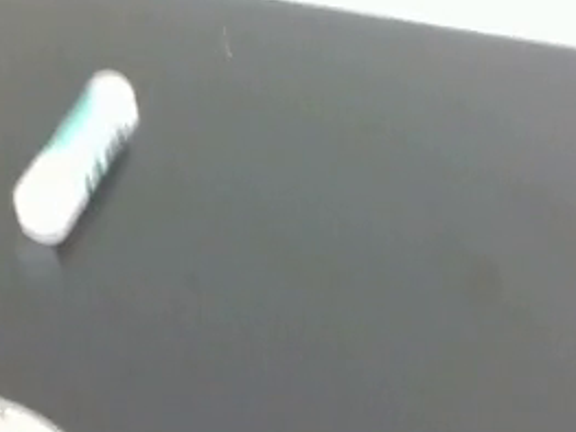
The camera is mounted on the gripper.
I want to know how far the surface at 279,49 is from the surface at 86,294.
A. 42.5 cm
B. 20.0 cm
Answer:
B.
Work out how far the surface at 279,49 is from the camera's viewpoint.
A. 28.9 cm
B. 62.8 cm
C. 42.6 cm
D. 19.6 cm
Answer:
B.
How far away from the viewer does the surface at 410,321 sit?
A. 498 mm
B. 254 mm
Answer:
A.
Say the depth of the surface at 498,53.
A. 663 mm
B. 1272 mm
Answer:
A.
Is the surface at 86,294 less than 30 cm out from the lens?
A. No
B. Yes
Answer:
A.
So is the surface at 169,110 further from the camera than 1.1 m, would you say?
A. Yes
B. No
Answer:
B.
